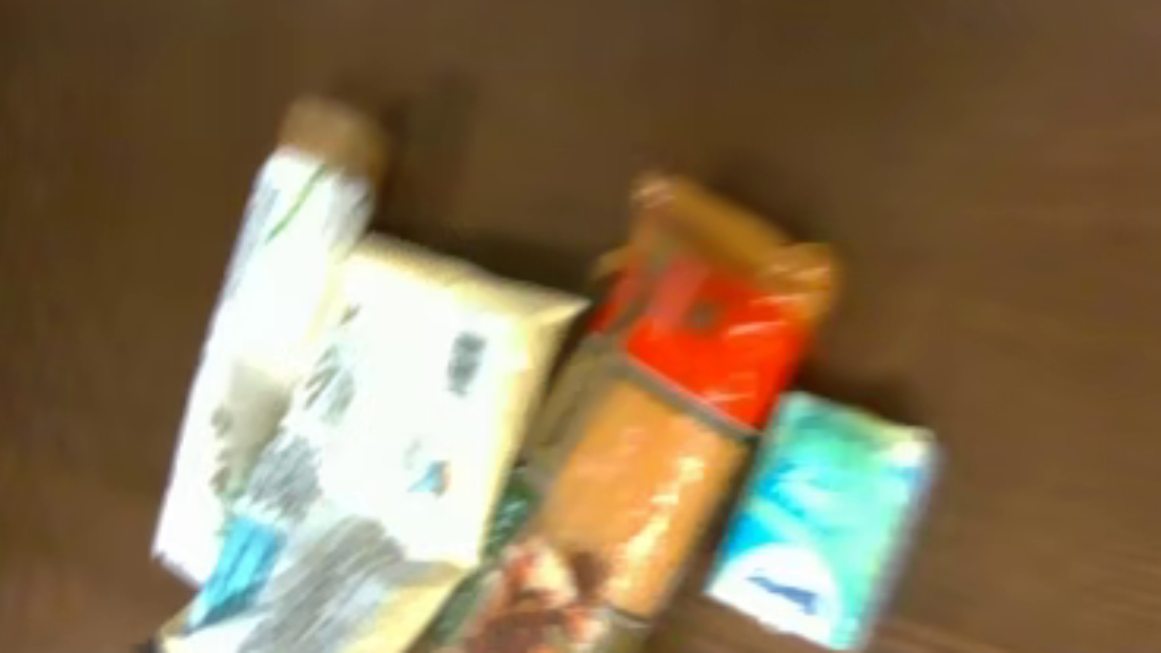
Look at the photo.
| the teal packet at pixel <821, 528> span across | 5.6 centimetres |
